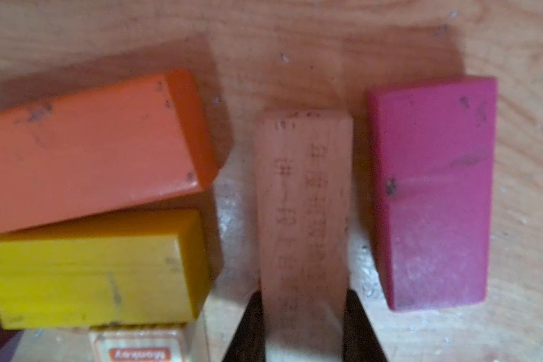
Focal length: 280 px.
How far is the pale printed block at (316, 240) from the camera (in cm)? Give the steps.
Physical size ≈ 2.5 cm
Opposite edges: (258, 240), (348, 240)
Size in pixels = 348 - 258 = 90 px
Depth = focal length * physical size / size in pixels = 280 * 2.5 / 90 = 7.8 cm
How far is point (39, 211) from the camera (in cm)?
7.3
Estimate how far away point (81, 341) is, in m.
0.10
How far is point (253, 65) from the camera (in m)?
0.08
